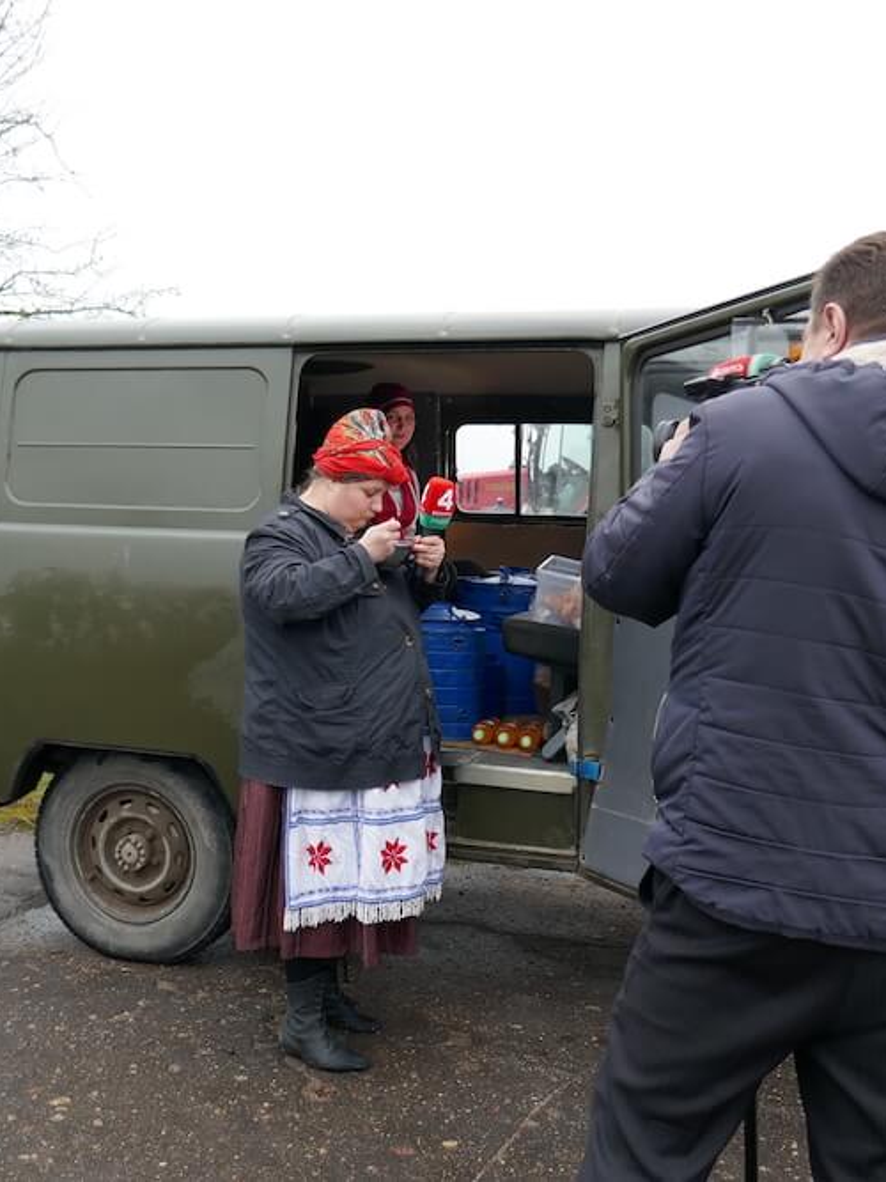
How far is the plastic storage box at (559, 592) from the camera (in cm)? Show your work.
Endpoints: (555, 555), (555, 625)
Real size: about 23.9 cm
Size in pixels = 625 - 555 = 70 px
Focal length: about 1240 px
Depth = focal length * real size / size in pixels = 1240 * 23.9 / 70 = 423.4 cm
